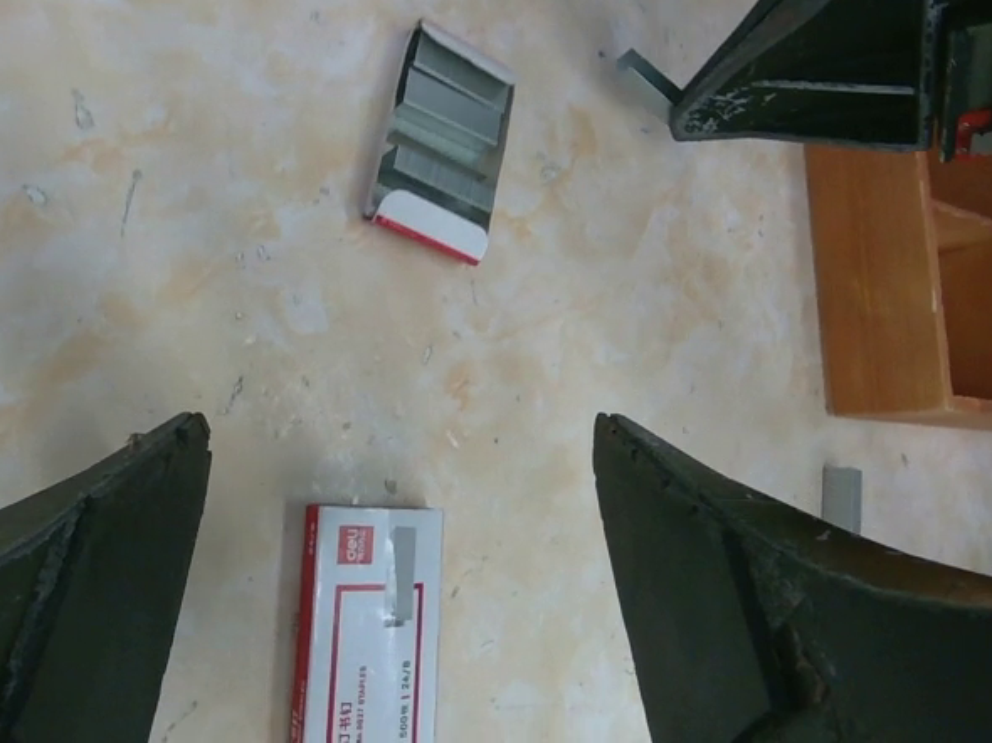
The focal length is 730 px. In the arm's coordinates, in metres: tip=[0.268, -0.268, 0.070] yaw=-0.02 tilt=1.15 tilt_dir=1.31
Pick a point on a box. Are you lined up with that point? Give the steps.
Box: pixel (369, 617)
Going straight down, the gripper lands at: (296, 451)
Error right in the picture ≈ 0.018 m
Error up in the picture ≈ -0.044 m
Picture right, in the arm's axes = (cos(yaw), sin(yaw)) = (cos(-0.02), sin(-0.02)) = (1.000, -0.020)
Picture up, in the arm's axes = (-sin(yaw), cos(yaw)) = (0.020, 1.000)
Move = error right · picture right + error up · picture up = 0.018 · (1.000, -0.020) + (-0.044) · (0.020, 1.000) = (0.017, -0.044) m
Target = tip + move = (0.268, -0.268) + (0.017, -0.044) = (0.285, -0.312) m
Distance to move = √(0.017² + (-0.044)²) = 0.047 m
Lined up (within 0.02 m)? 0.047 ≥ 0.02, so no
